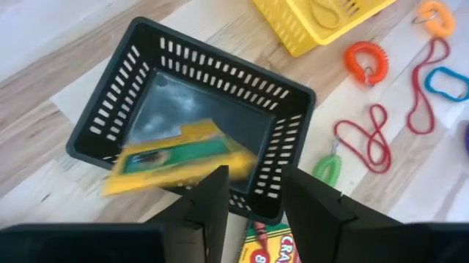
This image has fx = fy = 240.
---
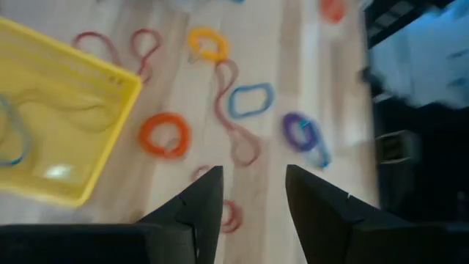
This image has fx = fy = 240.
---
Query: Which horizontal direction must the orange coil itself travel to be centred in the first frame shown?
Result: left
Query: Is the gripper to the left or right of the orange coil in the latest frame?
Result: right
